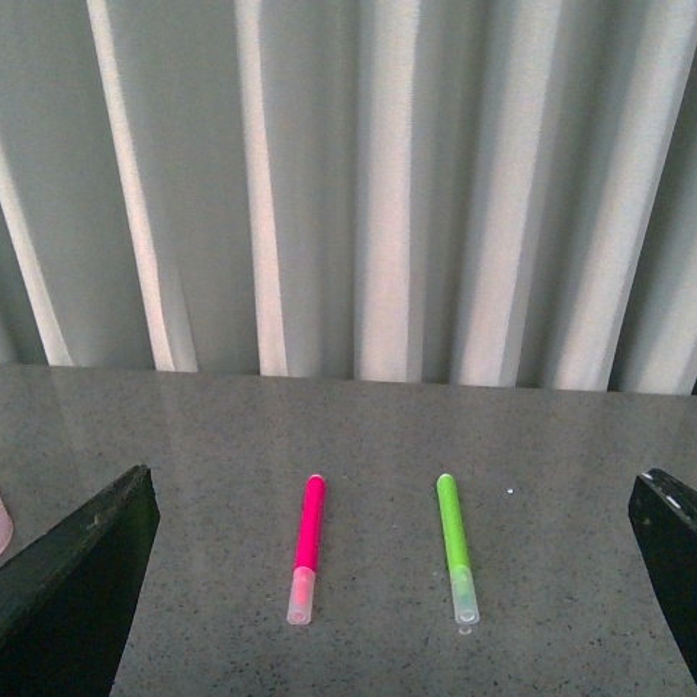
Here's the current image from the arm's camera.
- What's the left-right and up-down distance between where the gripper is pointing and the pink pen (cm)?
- left: 2.8 cm, then down: 26.2 cm
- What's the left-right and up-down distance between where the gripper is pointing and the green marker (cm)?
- right: 8.0 cm, then down: 26.3 cm
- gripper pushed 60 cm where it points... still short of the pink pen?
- no
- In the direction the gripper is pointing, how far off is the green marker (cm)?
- 23.7 cm
